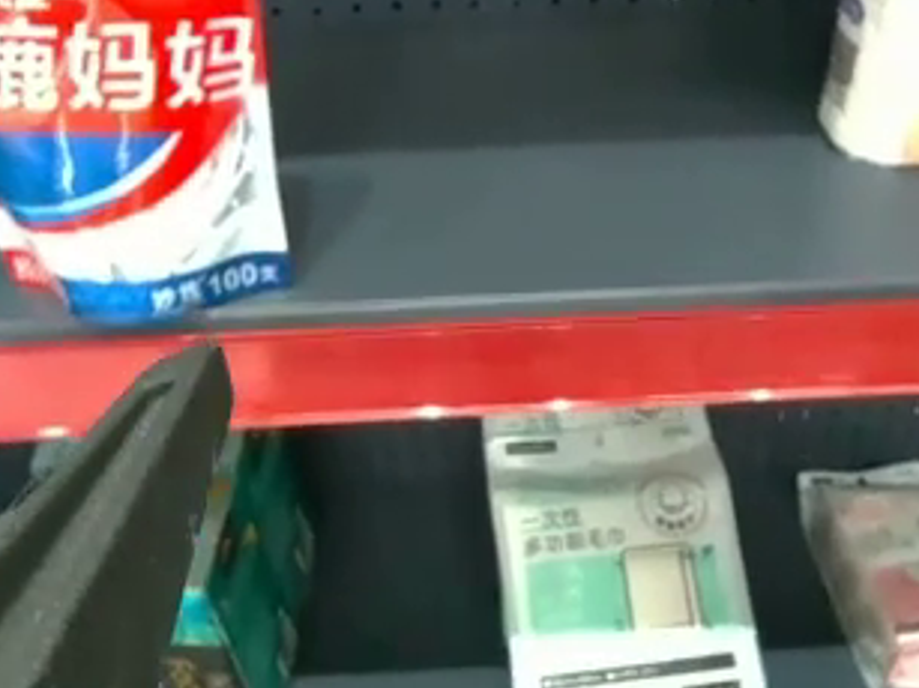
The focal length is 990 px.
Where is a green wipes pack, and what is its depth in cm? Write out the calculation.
Pixel: (639, 677)
Edges: (503, 596), (741, 562)
Size in the image = √((741 − 503)² + (596 − 562)²) = 240 px
Actual size ≈ 16.8 cm
Distance from the camera = focal length × actual size / size in the image = 990 × 16.8 / 240 = 69.3 cm
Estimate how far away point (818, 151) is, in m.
0.46
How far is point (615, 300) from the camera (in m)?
0.38
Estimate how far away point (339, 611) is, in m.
0.78
